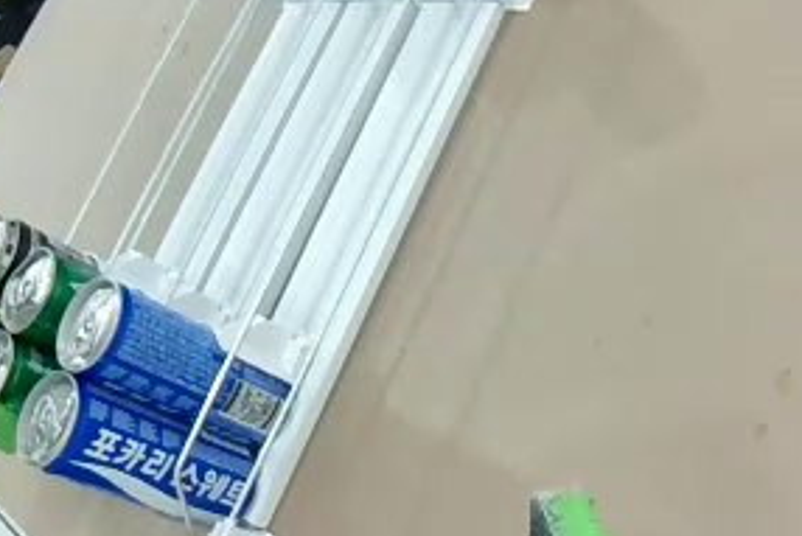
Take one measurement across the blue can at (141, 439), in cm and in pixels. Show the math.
True size ≈ 4.6 cm
Edge pixels: (120, 492), (153, 411)
Apparent size = √((153 - 120)² + (492 - 411)²) = 87 px
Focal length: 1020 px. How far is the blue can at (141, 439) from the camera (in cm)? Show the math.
Depth = focal length · true size / apparent size = 1020 · 4.6 / 87 = 53.9 cm
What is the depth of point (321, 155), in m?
0.66
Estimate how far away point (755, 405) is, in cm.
40.8
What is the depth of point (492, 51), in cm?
60.4
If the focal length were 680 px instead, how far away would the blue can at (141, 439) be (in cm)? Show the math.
Depth = focal length · true size / apparent size = 680 · 4.6 / 87 = 36.0 cm
